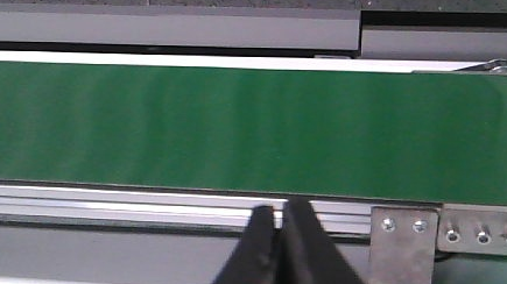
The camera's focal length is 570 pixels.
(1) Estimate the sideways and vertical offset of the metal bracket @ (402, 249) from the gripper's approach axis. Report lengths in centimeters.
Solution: 6.2 cm right / 10.8 cm down.
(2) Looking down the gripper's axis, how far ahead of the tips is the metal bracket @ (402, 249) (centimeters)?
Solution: 14.6 cm.
